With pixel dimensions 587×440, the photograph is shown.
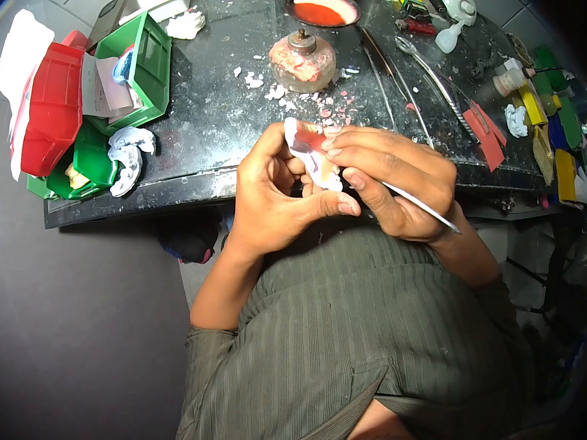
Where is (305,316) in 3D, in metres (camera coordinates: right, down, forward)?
(0.014, 0.104, 0.230)

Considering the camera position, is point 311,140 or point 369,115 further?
point 369,115

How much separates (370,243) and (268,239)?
0.427ft

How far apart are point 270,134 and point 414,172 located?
12.1cm

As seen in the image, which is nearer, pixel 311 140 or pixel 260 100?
pixel 311 140

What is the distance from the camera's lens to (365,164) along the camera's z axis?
151 millimetres

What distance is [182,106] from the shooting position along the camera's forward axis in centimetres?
25.1

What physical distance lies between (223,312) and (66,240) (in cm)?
64.5

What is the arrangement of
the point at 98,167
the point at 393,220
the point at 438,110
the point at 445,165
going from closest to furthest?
1. the point at 445,165
2. the point at 393,220
3. the point at 98,167
4. the point at 438,110

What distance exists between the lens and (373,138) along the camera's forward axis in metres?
0.152

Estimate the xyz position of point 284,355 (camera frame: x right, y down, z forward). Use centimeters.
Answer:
(-0.6, 13.4, 19.5)

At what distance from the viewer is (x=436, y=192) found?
0.134m

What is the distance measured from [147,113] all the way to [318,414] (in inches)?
15.04

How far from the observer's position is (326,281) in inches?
9.76

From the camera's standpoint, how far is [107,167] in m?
0.238

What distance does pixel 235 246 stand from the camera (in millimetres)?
228

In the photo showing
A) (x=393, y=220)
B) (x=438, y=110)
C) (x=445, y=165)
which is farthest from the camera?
(x=438, y=110)

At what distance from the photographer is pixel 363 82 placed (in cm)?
24.6

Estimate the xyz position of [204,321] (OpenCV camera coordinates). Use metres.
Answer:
(-0.137, 0.157, 0.305)

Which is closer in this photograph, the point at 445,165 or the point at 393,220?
the point at 445,165

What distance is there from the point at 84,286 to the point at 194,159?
0.586 m

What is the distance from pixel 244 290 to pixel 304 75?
278mm

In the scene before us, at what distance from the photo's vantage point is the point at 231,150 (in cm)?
25.5
